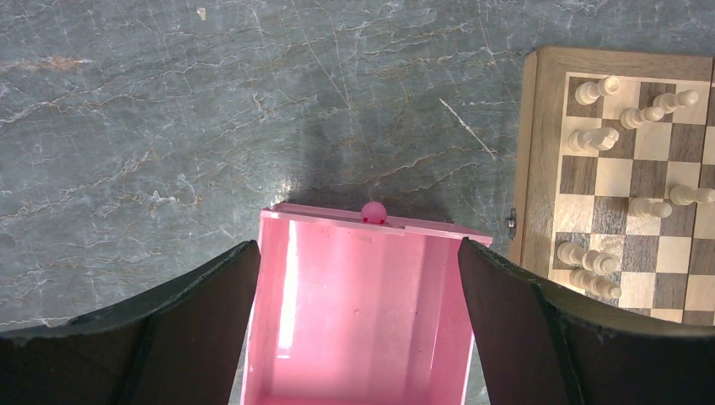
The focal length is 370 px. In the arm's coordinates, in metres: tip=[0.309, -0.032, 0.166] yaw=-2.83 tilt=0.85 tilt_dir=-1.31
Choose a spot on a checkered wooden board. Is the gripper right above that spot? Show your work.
Checkered wooden board: at (661, 155)
Spot straight below the gripper: (351, 229)
Error right in the image ~ 0.252 m
Error up in the image ~ 0.053 m
Image right, in the arm's axes = (cos(yaw), sin(yaw)) = (cos(-2.83), sin(-2.83)) = (-0.952, -0.307)
Image up, in the arm's axes = (-sin(yaw), cos(yaw)) = (0.307, -0.952)
Move = error right * image right + error up * image up = 0.252 * (-0.952, -0.307) + 0.053 * (0.307, -0.952) = (-0.224, -0.128) m
New position = tip + move = (0.309, -0.032) + (-0.224, -0.128) = (0.085, -0.160) m
Distance to move = sqrt((-0.224)**2 + (-0.128)**2) = 0.258 m
Lined up (within 0.02 m)? 0.258 >= 0.02, so no
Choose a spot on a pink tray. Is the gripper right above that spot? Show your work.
Pink tray: at (361, 337)
Spot straight below the gripper: (351, 229)
Error right in the image ~ 0.011 m
Error up in the image ~ -0.100 m
Image right, in the arm's axes = (cos(yaw), sin(yaw)) = (cos(-2.83), sin(-2.83)) = (-0.952, -0.307)
Image up, in the arm's axes = (-sin(yaw), cos(yaw)) = (0.307, -0.952)
Move = error right * image right + error up * image up = 0.011 * (-0.952, -0.307) + (-0.100) * (0.307, -0.952) = (-0.041, 0.092) m
New position = tip + move = (0.309, -0.032) + (-0.041, 0.092) = (0.268, 0.060) m
Distance to move = sqrt((-0.041)**2 + 0.092**2) = 0.101 m
Lined up (within 0.02 m)? 0.101 >= 0.02, so no
